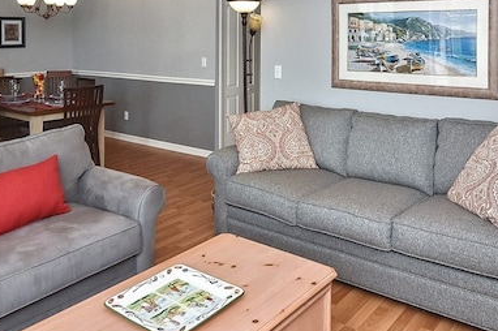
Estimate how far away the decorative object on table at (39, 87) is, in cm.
597.3
